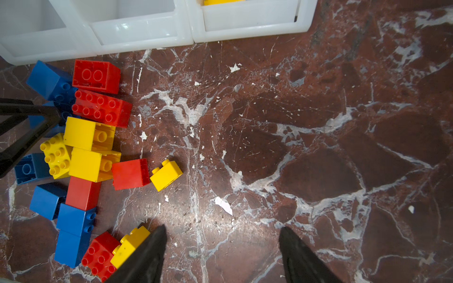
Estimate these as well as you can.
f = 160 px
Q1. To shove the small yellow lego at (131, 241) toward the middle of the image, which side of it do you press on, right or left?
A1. Left

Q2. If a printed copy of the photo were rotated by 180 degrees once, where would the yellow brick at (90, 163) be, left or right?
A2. Right

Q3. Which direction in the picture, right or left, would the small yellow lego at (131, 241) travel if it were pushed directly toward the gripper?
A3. Right

